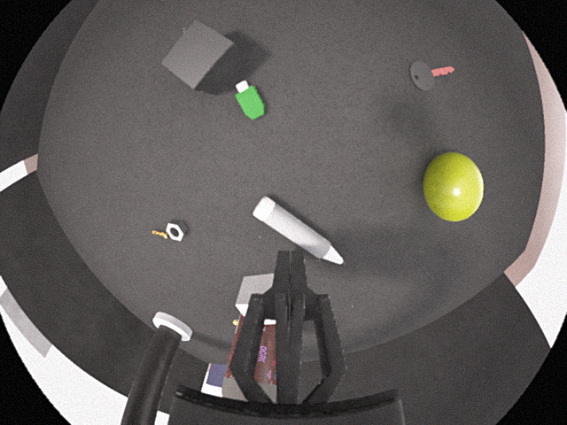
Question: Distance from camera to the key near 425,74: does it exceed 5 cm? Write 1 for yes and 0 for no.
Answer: 1

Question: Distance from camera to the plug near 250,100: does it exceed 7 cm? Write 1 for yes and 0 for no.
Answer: 1

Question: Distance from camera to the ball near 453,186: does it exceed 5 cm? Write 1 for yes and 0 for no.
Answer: 1

